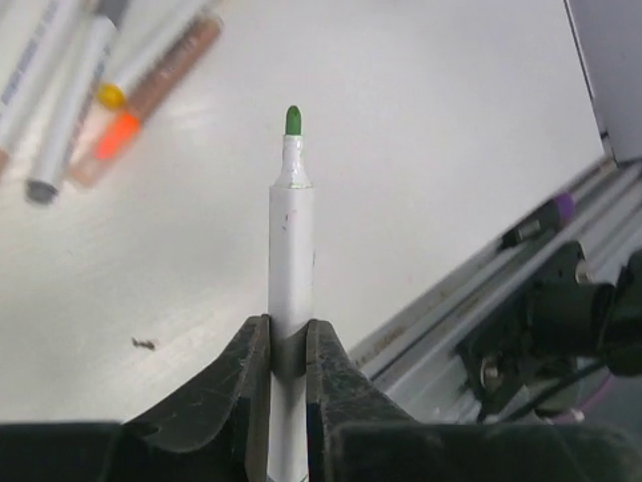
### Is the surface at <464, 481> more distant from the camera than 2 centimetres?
Yes.

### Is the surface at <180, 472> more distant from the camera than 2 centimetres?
Yes.

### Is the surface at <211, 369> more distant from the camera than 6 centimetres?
Yes.

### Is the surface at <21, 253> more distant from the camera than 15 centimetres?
Yes.

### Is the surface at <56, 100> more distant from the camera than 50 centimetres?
No.

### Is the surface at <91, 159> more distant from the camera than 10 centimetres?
Yes.

